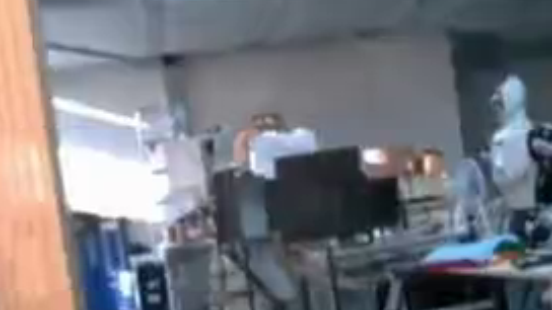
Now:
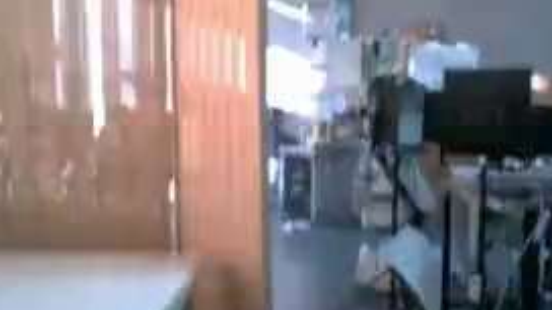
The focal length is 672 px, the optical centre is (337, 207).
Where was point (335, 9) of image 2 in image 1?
[169, 112]
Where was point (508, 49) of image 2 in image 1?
[345, 130]
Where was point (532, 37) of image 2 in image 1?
[365, 117]
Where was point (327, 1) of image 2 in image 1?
[159, 104]
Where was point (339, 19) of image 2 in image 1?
[175, 121]
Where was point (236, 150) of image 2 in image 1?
[45, 281]
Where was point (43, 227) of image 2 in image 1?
out of view
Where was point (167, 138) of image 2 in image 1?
out of view
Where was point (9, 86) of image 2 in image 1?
out of view
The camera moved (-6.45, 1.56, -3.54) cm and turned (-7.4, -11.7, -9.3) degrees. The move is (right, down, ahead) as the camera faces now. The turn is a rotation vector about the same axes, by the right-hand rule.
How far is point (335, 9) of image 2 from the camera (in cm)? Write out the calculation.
Match in image 1: (169, 112)
Lens distortion: small
Without the rotation = (169, 112) rotated by (7.4, 11.7, 9.3) degrees = (331, 10)
Disparity in x = 331 - 335 = -4 px, too small to triangulate
Depth by eye ≈ 720.2 cm
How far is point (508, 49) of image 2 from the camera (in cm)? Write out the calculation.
Match in image 1: (345, 130)
Lens distortion: small
Without the rotation = (345, 130) rotated by (7.4, 11.7, 9.3) degrees = (506, 51)
Disparity in x = 506 - 508 = -2 px, too small to triangulate
Depth by eye ≈ 731.0 cm
